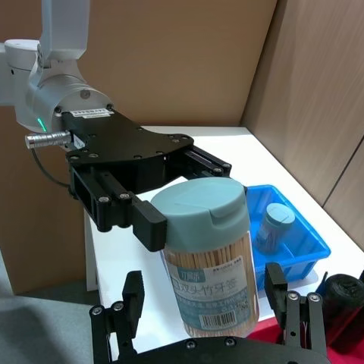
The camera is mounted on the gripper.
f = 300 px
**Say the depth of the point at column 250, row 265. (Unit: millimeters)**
Roughly 159 millimeters

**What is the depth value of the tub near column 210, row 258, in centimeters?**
Roughly 13.9 centimeters

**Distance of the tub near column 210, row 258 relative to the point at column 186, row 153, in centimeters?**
Roughly 8.6 centimeters

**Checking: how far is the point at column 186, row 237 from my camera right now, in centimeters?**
Roughly 13.6 centimeters

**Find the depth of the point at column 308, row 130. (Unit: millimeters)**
Roughly 686 millimeters

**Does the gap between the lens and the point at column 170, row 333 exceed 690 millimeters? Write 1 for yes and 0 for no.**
0

